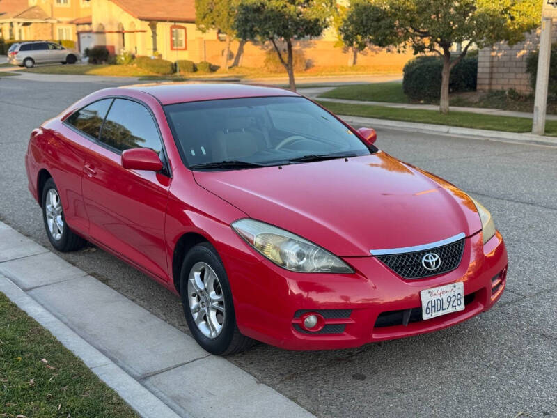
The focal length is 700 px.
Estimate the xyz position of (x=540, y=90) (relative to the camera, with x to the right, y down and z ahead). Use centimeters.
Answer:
(556, -250, 1476)

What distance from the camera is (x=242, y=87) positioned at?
5.82 meters

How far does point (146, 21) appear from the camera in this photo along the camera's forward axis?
48.8 meters

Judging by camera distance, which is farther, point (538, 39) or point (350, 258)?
point (538, 39)

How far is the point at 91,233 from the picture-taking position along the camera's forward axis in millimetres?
5844

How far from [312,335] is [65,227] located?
3.40 m

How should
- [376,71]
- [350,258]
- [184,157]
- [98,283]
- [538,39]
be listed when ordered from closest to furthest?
[350,258]
[184,157]
[98,283]
[538,39]
[376,71]

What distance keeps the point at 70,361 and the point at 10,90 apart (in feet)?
89.9

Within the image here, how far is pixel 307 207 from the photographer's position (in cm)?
416

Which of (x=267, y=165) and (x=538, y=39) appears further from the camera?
(x=538, y=39)

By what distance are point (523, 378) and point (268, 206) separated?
5.83ft

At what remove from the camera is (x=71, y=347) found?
4.32m

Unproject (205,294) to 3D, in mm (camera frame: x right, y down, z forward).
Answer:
(-457, 531, 4328)

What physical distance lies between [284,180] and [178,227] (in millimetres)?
749

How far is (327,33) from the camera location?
53.5m

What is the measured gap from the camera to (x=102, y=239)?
18.6 feet

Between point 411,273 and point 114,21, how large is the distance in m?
52.0

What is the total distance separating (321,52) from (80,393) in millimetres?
50732

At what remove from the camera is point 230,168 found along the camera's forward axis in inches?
188

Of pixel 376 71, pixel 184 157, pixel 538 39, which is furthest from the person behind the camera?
pixel 376 71

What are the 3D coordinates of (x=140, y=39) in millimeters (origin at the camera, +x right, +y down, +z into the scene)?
(-9931, -12183, 49969)

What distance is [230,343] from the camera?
4188 millimetres

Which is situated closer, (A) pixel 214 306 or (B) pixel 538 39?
(A) pixel 214 306
